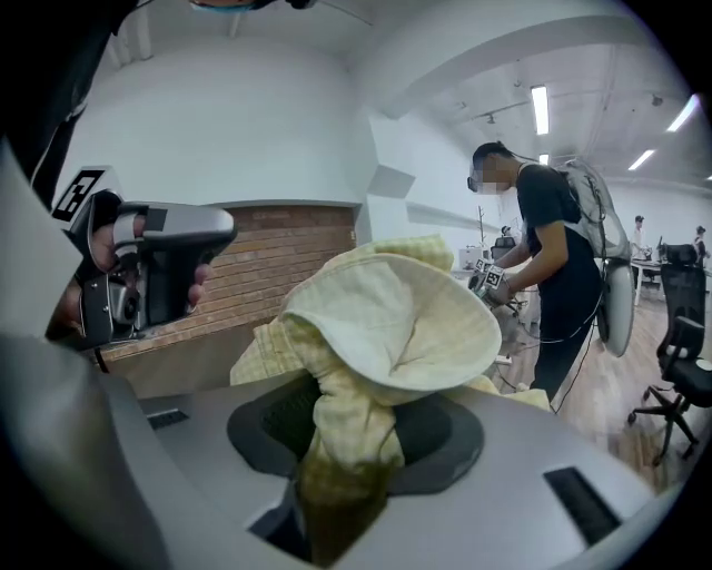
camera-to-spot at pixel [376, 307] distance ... 9 cm
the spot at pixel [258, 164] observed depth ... 70 cm
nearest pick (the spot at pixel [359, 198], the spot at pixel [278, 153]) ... The spot at pixel [278, 153]
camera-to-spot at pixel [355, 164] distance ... 103 cm
